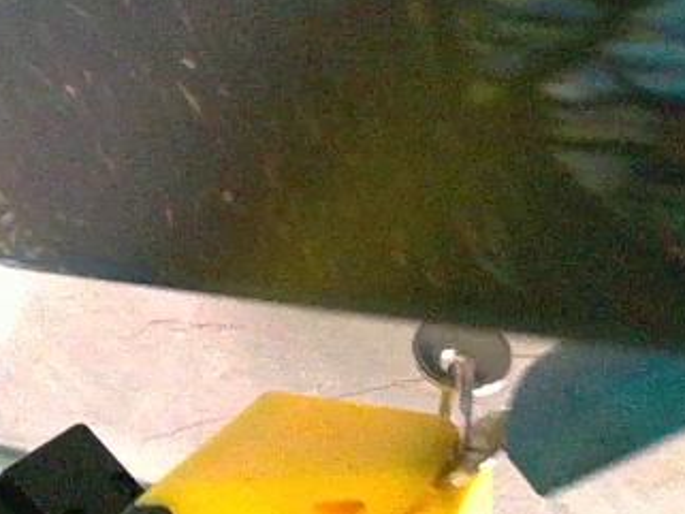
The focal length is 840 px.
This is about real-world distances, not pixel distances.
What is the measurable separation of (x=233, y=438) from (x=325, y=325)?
83mm

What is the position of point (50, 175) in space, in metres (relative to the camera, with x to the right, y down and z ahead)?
(-0.025, -0.007, 0.069)

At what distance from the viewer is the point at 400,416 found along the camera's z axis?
11.6 cm

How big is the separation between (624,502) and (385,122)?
0.558 feet

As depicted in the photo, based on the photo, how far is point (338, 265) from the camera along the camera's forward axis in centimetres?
6.2

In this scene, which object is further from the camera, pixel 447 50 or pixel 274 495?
pixel 274 495

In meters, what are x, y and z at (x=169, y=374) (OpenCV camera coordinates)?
(-0.052, 0.035, 0.248)

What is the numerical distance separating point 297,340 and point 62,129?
146mm

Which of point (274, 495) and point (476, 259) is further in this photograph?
point (274, 495)

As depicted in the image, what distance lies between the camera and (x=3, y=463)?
0.365 m

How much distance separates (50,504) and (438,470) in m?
0.087

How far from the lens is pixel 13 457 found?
1.181ft

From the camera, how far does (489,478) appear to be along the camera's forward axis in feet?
0.367

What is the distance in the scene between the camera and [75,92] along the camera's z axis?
61 mm

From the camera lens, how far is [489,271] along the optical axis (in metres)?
0.056

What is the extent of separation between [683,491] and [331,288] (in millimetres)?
149

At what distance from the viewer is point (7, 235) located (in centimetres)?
7.9

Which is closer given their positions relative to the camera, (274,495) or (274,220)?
(274,220)

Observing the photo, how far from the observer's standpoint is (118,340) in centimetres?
24.7

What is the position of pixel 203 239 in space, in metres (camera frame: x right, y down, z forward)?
(-0.011, -0.001, 0.067)
